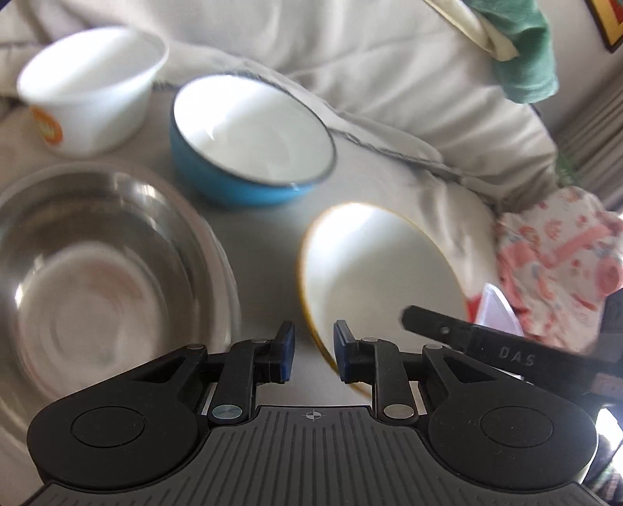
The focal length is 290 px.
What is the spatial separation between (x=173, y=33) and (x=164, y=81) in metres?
0.11

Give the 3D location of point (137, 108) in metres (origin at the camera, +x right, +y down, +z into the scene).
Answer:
(-0.153, -0.129, 0.196)

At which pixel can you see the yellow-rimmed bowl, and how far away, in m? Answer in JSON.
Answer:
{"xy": [379, 272], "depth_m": 0.213}

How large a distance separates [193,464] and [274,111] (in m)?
0.27

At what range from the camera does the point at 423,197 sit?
16.26 inches

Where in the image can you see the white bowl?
(91, 91)

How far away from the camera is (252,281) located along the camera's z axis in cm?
21.7

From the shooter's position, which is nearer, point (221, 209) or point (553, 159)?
point (221, 209)

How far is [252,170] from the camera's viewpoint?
269mm

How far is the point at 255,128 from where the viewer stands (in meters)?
0.26

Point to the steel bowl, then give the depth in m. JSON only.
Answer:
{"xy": [105, 268], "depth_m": 0.157}

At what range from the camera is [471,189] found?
60.9cm

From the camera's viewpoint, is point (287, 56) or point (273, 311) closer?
point (273, 311)

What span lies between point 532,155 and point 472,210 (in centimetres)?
28.7

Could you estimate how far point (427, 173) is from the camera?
45.5cm

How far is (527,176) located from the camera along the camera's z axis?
582 millimetres

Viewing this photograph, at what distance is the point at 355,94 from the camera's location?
426 mm

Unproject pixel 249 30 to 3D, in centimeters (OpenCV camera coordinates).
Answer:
(-8.8, -31.4, 30.9)

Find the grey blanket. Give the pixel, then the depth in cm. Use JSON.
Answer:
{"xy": [268, 241], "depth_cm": 24.2}

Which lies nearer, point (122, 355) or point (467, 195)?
point (122, 355)

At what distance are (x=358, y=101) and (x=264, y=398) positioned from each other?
457mm
